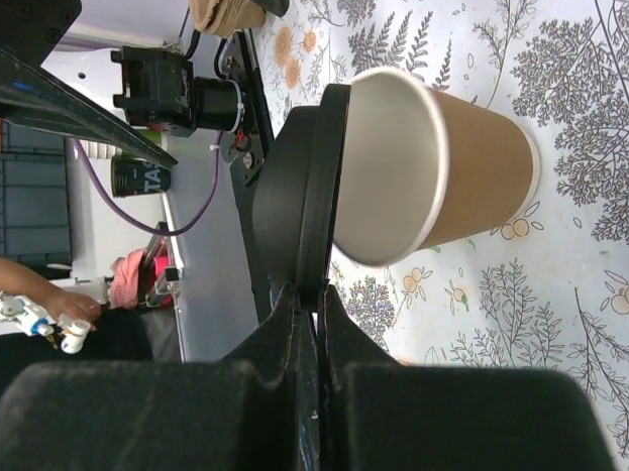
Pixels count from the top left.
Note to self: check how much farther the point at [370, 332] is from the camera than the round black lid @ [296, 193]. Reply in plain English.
Depth-wise, the point at [370, 332] exceeds the round black lid @ [296, 193] by 200 millimeters.

